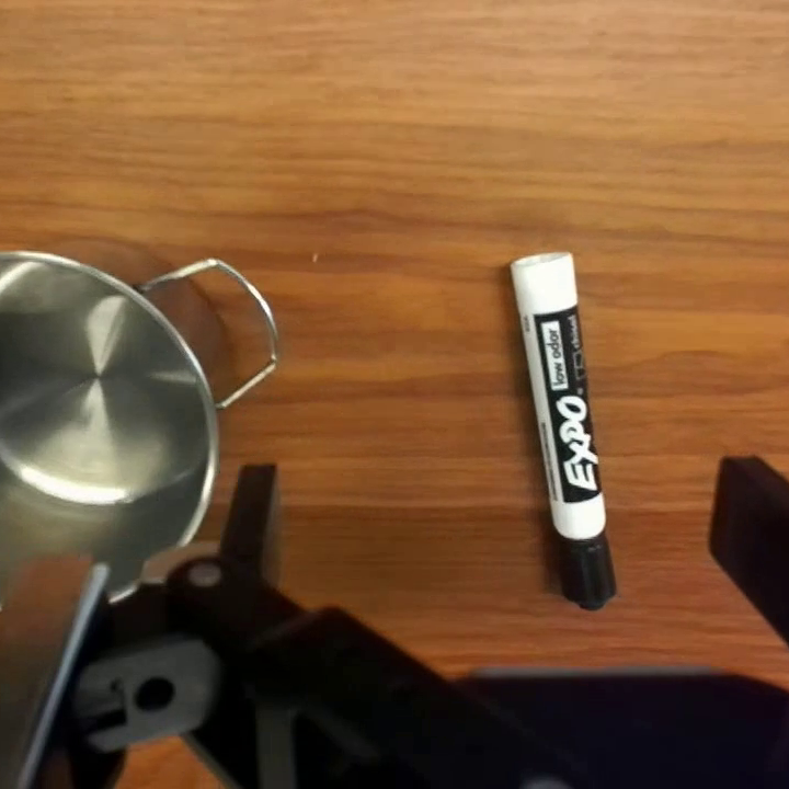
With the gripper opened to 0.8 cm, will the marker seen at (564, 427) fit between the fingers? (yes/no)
no
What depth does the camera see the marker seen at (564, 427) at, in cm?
26.3 cm
